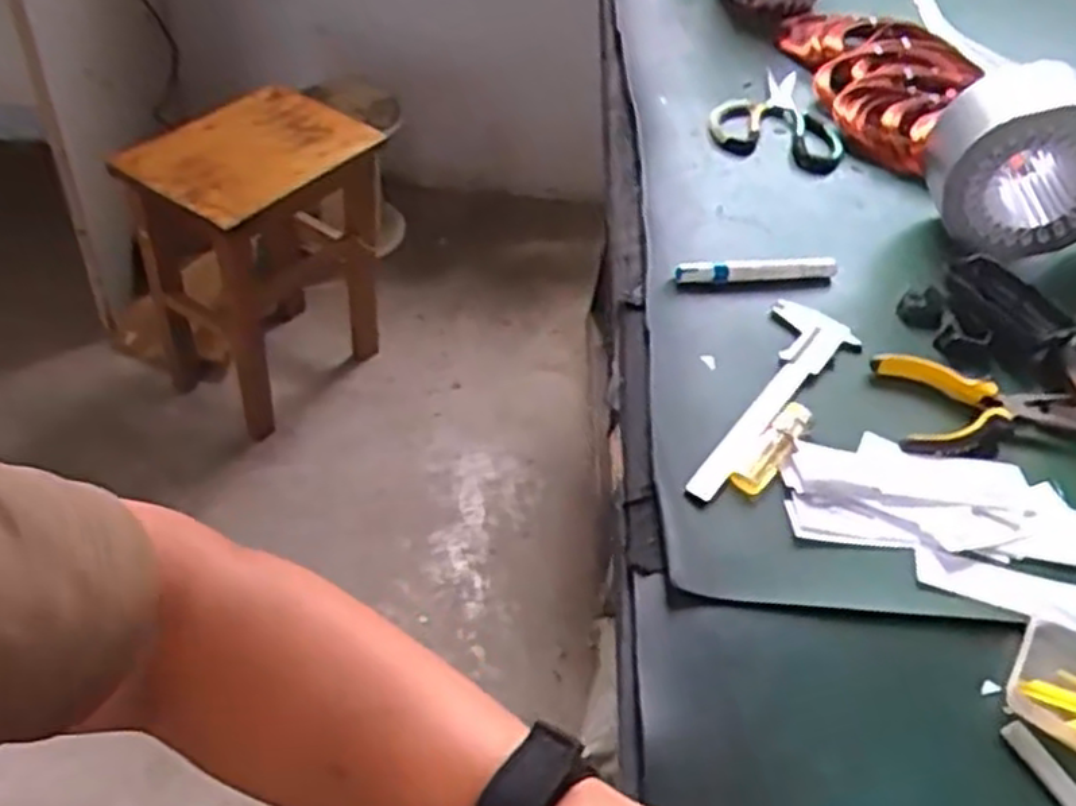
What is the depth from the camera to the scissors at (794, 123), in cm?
96.0
